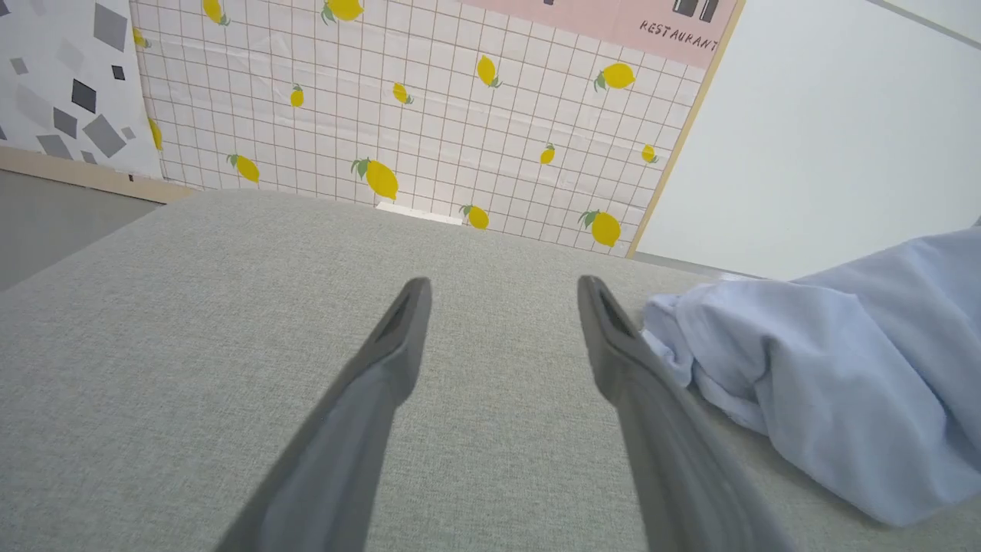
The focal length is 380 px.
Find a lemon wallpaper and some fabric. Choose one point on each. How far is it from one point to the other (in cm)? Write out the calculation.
Lemon wallpaper: pixel (451, 110), depth ≈ 86.0 cm
Fabric: pixel (870, 430), depth ≈ 20.3 cm
Gap in the image plane ≈ 54.1 cm
Depth gap = 86.0 − 20.3 = 65.7 cm
Distance = √(gap in the image plane² + depth gap²) = √(54.1² + 65.7²) = 85.1 cm
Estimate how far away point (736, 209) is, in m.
1.124
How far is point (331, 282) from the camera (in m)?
0.305
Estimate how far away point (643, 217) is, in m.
0.966
